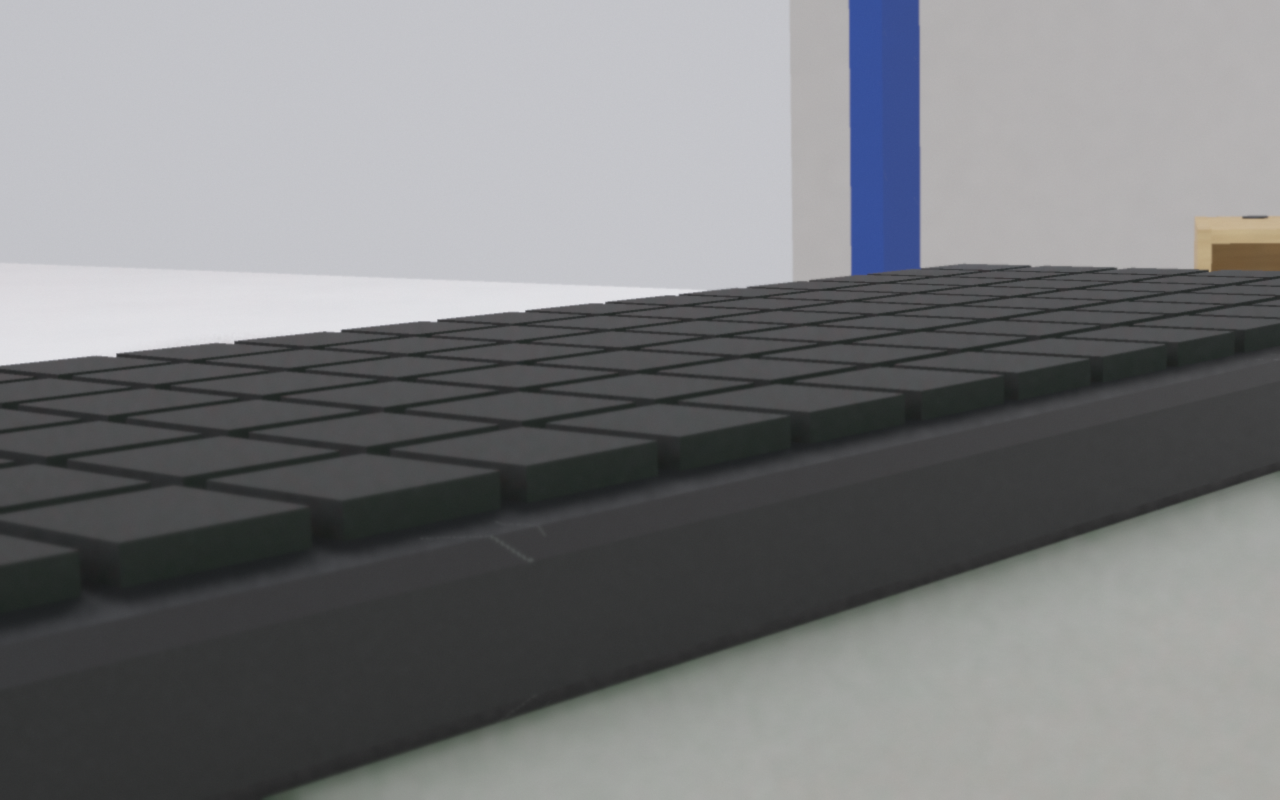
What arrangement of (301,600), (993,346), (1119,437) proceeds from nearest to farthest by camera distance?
(301,600) → (1119,437) → (993,346)

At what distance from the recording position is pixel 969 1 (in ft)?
14.16

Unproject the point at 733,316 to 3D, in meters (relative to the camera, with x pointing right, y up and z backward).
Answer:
(0.014, 0.013, -0.300)

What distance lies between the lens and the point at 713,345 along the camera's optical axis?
0.827 ft

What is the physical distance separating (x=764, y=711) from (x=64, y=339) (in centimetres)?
36.0

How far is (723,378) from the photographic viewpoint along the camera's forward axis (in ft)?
0.71

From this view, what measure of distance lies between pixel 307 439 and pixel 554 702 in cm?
3.9

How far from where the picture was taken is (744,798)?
12.9cm

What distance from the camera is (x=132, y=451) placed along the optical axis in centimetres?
17.1

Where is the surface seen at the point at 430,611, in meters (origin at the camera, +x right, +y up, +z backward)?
(-0.015, -0.015, -0.138)

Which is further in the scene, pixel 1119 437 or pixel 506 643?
pixel 1119 437

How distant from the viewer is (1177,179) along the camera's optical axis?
3.83 m

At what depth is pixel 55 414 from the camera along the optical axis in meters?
0.20

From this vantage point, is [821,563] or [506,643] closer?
[506,643]

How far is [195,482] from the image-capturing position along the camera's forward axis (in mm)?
157

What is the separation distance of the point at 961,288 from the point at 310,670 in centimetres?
23.4

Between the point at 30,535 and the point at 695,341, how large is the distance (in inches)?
5.18

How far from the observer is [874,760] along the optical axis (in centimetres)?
13.6

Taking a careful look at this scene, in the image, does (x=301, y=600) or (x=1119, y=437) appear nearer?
(x=301, y=600)

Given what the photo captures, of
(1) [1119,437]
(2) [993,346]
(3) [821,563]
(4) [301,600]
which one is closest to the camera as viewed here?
(4) [301,600]

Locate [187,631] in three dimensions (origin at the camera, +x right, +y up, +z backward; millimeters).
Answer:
(-28, -14, -124)

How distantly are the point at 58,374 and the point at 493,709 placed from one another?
110 millimetres
